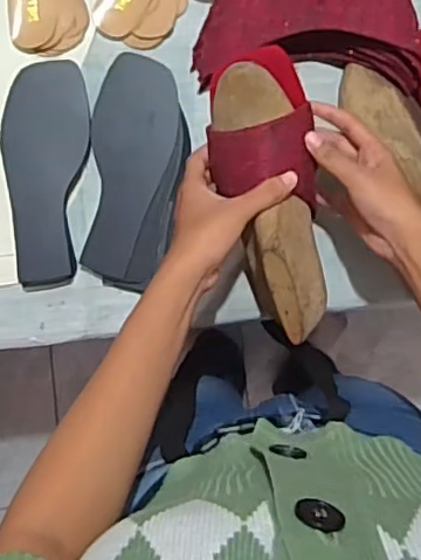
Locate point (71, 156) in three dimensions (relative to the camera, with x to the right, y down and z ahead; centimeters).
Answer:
(-13.4, -12.0, 64.6)

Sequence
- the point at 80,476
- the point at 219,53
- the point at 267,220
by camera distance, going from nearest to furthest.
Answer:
the point at 80,476
the point at 267,220
the point at 219,53

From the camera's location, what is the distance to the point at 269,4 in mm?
607

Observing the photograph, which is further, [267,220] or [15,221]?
[15,221]

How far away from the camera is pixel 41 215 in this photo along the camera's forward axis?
0.648m

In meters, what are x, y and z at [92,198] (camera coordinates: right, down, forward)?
(-0.119, -0.083, 0.677)

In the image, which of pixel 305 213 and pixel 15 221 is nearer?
pixel 305 213

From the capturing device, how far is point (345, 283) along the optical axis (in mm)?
661

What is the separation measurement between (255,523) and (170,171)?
0.403 metres

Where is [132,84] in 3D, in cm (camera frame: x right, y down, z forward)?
(-7.4, -18.6, 63.3)

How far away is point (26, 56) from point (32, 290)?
0.766 ft

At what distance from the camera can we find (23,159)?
2.109 feet

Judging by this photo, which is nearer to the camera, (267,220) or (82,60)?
(267,220)

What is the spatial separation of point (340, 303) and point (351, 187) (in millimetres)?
162

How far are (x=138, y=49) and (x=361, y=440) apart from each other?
0.431 meters

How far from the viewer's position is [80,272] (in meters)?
0.665

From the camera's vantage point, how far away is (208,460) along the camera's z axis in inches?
16.97

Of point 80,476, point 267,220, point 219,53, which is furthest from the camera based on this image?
point 219,53

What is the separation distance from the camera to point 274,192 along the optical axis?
52.4 centimetres

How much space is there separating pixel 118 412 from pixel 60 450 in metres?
0.045

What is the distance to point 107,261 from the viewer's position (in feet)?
2.140

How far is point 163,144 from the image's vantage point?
63.9 centimetres

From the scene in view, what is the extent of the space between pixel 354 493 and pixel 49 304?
0.401 meters
